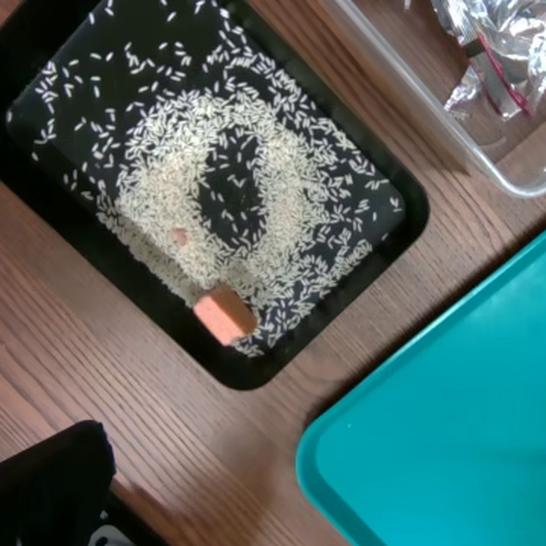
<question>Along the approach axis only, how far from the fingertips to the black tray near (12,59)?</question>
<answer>0.268 m</answer>
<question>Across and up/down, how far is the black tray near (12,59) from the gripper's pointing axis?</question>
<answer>0.213 m left and 0.058 m up</answer>
